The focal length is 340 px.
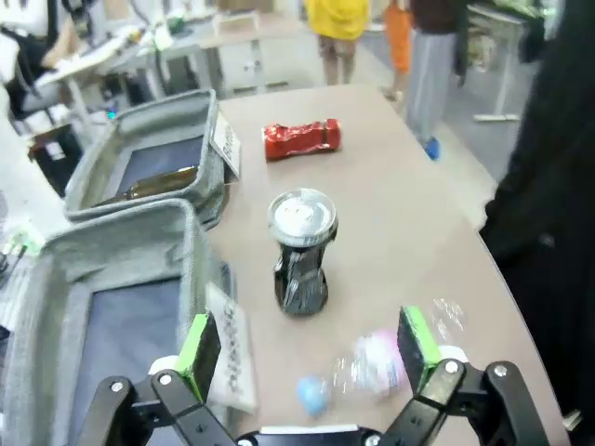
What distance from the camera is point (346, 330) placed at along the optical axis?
333 millimetres

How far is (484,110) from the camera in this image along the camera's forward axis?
259.9 cm

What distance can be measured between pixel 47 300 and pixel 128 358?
0.12 meters

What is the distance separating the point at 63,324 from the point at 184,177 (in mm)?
255

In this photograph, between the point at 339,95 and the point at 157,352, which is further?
the point at 339,95

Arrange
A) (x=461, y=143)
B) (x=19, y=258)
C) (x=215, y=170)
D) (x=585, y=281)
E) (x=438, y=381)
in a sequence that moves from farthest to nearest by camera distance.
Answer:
1. (x=461, y=143)
2. (x=19, y=258)
3. (x=215, y=170)
4. (x=585, y=281)
5. (x=438, y=381)

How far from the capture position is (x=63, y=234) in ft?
1.08

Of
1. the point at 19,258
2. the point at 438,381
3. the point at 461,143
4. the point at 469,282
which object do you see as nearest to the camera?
the point at 438,381

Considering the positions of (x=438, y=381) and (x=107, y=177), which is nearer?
(x=438, y=381)

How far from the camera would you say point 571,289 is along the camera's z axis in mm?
266

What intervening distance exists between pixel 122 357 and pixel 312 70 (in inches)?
99.21

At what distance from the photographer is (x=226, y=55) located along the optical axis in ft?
7.99

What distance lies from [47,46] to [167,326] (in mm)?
2668

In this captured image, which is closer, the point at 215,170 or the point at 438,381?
the point at 438,381

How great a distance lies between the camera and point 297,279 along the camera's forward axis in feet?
0.99

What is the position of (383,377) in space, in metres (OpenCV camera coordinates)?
(0.069, 0.119, 0.250)

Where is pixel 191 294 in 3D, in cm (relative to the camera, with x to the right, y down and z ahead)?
(-8.2, 4.9, 25.1)

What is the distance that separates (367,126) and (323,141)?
11.7 centimetres

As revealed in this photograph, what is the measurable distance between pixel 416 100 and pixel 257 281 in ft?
5.73

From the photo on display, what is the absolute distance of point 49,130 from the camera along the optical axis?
1.68m

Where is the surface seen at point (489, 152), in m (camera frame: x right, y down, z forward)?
(1.394, -0.568, 2.152)

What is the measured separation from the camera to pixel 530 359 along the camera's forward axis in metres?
0.28

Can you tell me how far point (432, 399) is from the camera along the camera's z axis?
0.08 metres
